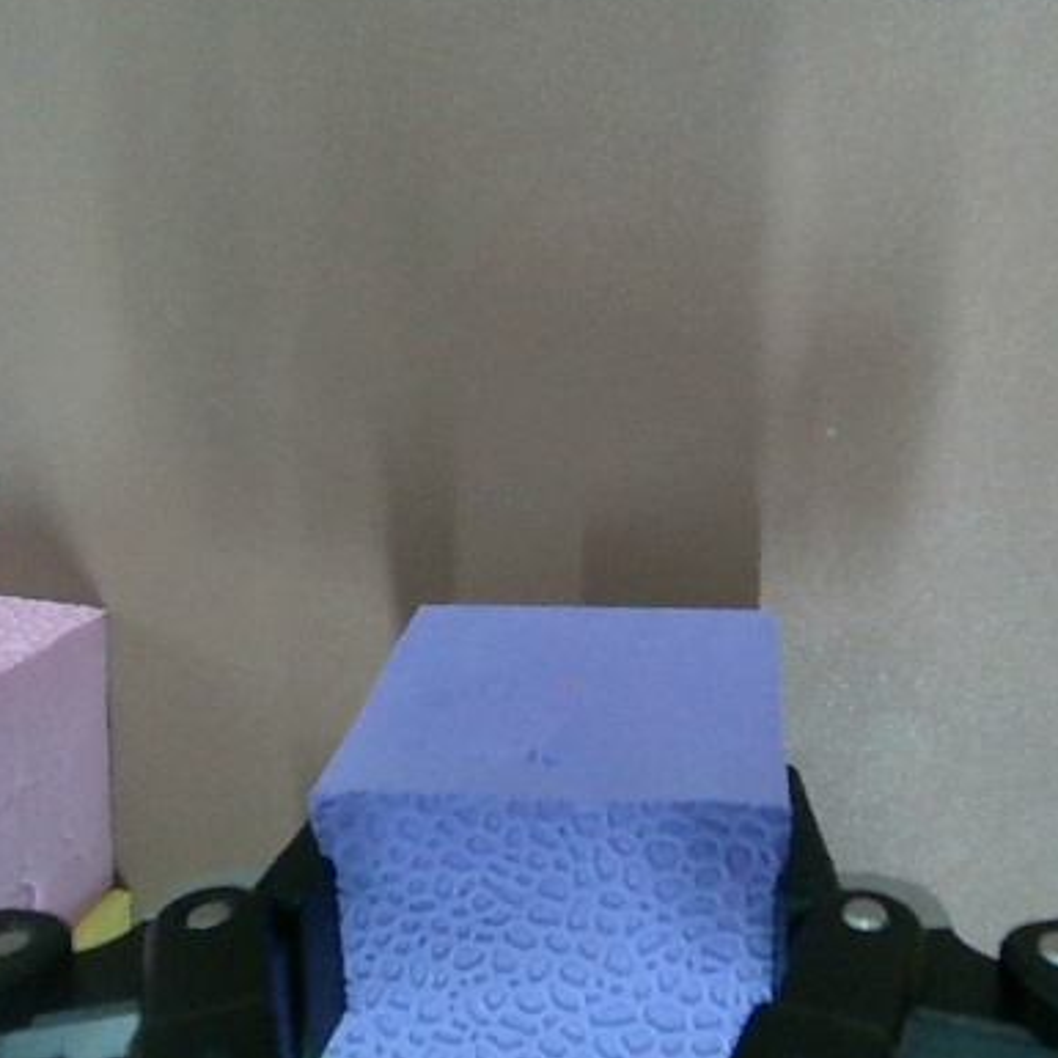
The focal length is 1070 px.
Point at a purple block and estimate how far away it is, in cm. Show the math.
Location: (553, 792)
Edge pixels: (331, 855), (784, 851)
Size in pixels = √((784 − 331)² + (855 − 851)²) = 453 px
True size ≈ 5.3 cm
Distance = focal length × true size ÷ size in pixels = 1070 × 5.3 ÷ 453 = 12.5 cm
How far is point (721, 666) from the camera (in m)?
0.153
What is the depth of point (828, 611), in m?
0.194
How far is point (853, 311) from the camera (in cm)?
18.3
